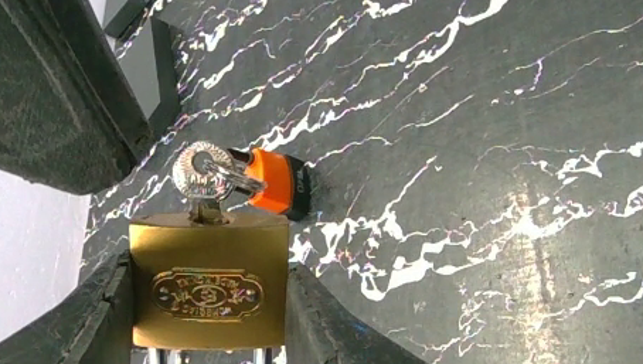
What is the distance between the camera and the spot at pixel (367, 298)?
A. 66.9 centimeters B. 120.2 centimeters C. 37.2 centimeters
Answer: C.
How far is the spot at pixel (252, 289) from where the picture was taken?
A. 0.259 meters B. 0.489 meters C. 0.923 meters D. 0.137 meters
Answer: D.
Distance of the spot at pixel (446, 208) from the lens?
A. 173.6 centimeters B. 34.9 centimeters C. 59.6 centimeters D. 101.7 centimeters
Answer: B.
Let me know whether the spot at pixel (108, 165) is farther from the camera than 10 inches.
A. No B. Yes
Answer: A.
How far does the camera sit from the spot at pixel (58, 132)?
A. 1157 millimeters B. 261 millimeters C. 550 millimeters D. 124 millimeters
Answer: D.
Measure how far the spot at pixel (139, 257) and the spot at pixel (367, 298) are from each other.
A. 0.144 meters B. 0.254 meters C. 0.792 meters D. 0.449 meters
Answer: B.
